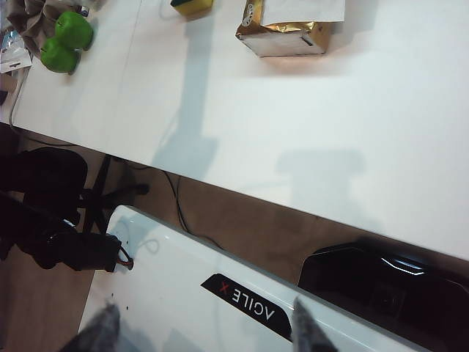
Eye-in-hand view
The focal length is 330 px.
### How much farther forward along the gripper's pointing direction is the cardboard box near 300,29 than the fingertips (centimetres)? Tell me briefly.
30.8 centimeters in the pointing direction.

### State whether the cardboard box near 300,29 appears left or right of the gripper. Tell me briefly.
Confirmed: right.

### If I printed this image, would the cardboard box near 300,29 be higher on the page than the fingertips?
Yes.

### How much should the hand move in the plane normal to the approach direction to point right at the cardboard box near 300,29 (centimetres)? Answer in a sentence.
It's 6.6 centimeters right and 3.0 centimeters up in the gripper's frame.

